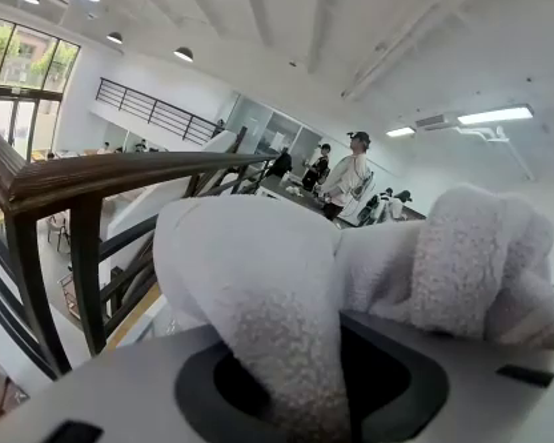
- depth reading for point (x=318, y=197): 2.40 m
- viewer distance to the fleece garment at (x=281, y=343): 0.07 m
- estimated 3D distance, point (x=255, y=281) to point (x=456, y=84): 3.93 m
